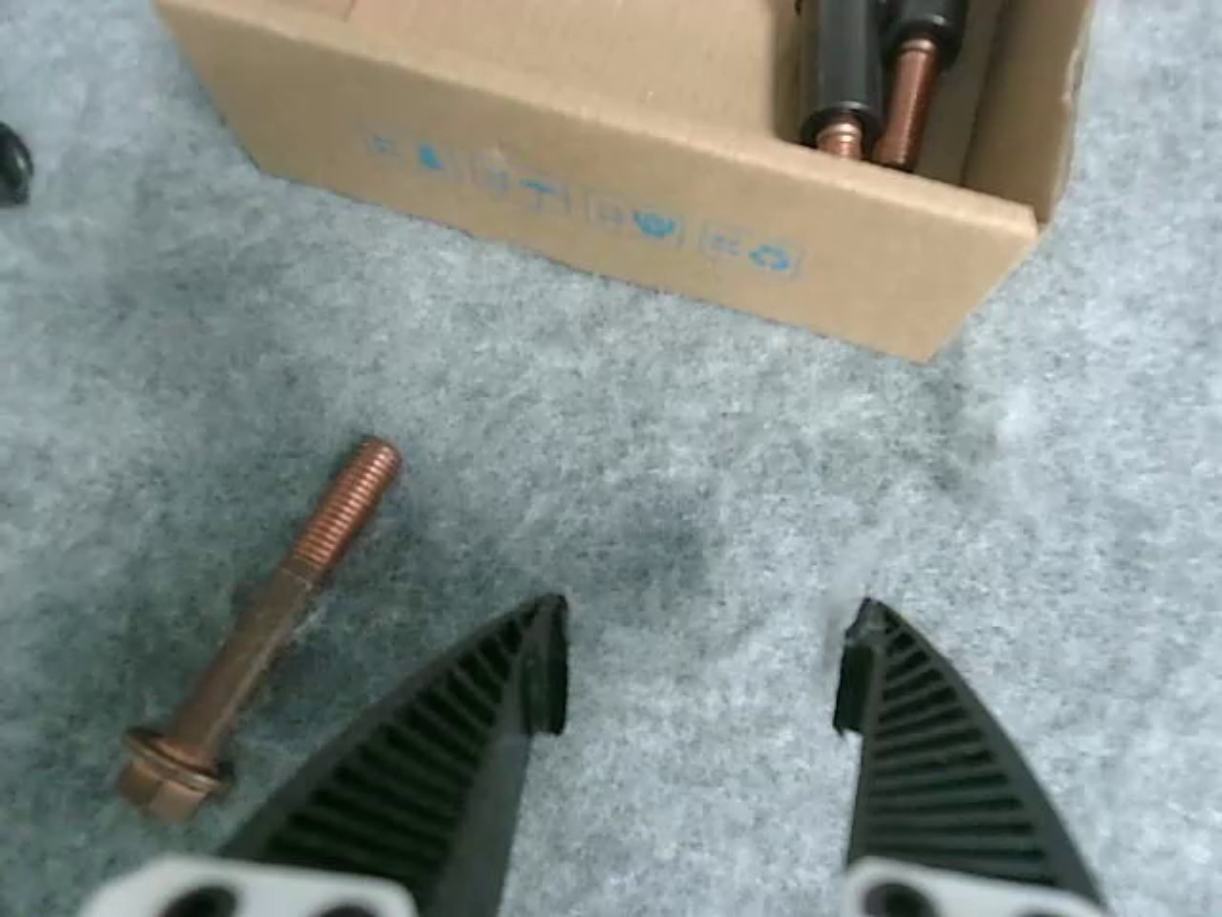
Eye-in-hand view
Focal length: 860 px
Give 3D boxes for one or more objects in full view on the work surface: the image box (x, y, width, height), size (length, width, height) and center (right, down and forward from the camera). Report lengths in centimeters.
- black plastic part: [832, 600, 272, 307], [3.0, 1.9, 8.0], [3.5, 3.6, 11.9] cm

